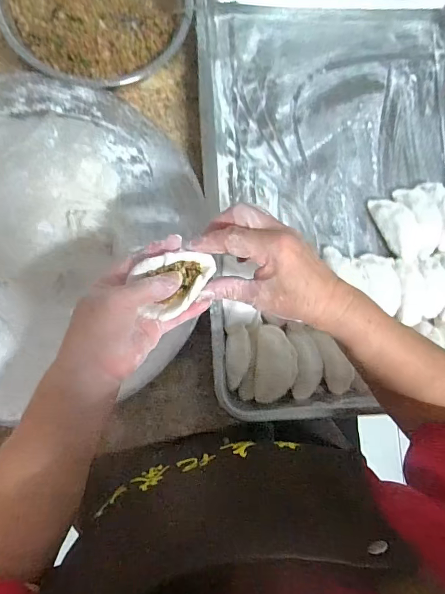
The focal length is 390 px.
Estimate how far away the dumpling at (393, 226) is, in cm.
50.7
